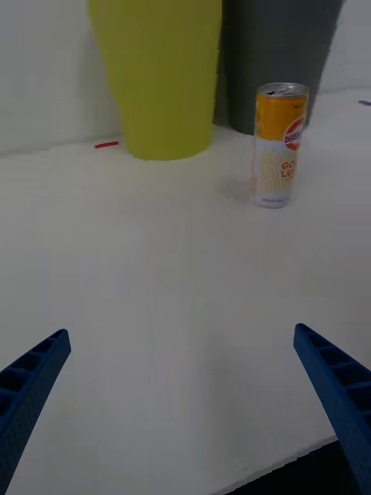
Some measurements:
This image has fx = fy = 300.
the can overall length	137 mm
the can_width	48 mm
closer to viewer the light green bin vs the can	the can
